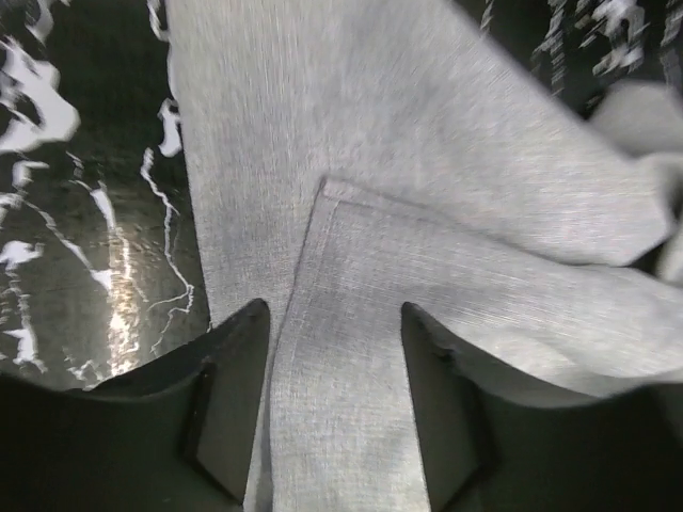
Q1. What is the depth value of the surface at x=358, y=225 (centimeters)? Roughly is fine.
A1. Roughly 20 centimeters

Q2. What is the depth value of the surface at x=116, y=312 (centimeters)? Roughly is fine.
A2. Roughly 18 centimeters

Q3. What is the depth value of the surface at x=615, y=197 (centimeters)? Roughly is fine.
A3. Roughly 20 centimeters

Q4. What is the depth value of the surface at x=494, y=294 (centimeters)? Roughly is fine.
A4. Roughly 20 centimeters

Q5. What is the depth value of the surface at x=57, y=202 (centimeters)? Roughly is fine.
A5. Roughly 17 centimeters

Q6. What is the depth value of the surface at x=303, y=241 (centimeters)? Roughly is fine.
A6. Roughly 20 centimeters

